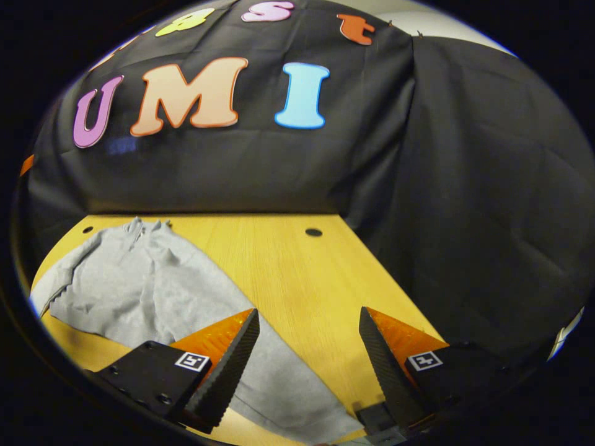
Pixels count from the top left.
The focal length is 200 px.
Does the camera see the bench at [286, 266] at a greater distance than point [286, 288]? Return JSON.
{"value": true}
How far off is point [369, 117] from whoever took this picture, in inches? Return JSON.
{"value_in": 24}
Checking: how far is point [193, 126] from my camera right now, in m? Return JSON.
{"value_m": 0.50}
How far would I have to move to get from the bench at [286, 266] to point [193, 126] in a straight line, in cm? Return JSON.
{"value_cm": 56}
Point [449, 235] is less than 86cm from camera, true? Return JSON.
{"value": true}
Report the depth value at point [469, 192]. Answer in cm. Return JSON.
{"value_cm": 45}
